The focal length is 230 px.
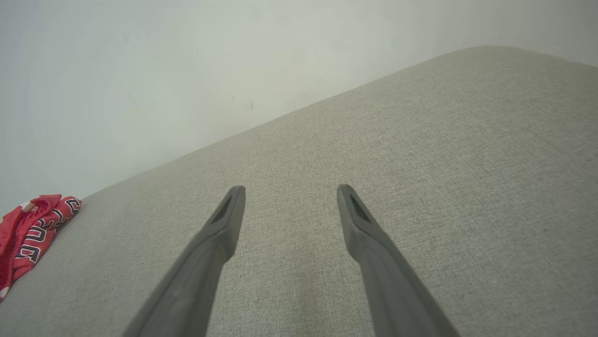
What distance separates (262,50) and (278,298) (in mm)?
534

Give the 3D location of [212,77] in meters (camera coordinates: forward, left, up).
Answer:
(0.552, 0.215, 0.266)

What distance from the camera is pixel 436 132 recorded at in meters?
0.234

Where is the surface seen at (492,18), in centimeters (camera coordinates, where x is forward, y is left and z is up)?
(48.6, -43.2, 37.6)

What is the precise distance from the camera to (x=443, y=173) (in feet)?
0.640

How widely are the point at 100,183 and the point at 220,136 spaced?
45.6cm

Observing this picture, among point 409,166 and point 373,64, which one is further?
point 373,64

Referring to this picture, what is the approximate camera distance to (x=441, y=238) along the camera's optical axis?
16.0cm

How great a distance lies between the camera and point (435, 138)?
22.8 centimetres

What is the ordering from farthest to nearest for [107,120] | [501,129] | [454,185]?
1. [107,120]
2. [501,129]
3. [454,185]

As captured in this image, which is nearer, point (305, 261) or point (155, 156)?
point (305, 261)

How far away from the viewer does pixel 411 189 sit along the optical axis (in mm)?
195

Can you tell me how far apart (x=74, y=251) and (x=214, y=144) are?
27.7 centimetres

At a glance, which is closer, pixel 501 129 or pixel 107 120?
pixel 501 129

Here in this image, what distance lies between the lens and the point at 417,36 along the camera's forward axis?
50.9 centimetres

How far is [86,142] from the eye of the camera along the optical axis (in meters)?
0.639

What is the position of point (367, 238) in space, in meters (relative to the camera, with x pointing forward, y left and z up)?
(0.080, -0.024, -0.018)

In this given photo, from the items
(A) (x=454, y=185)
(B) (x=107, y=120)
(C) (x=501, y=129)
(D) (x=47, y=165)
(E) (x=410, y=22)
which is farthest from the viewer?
(D) (x=47, y=165)

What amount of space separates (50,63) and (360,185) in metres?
0.795

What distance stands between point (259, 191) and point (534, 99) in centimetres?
30.5

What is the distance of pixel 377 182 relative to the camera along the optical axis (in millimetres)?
212

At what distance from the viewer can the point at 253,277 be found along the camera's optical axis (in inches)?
7.52

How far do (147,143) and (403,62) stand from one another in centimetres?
71.9
